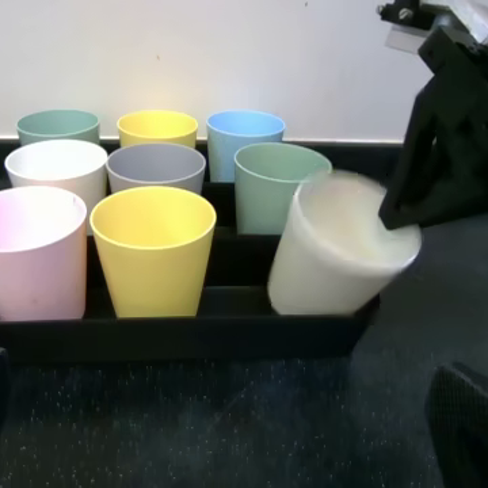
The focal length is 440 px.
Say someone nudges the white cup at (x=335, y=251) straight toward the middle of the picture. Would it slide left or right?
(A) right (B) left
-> B
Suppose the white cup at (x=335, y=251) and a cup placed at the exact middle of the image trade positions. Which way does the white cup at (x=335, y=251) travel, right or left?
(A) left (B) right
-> A
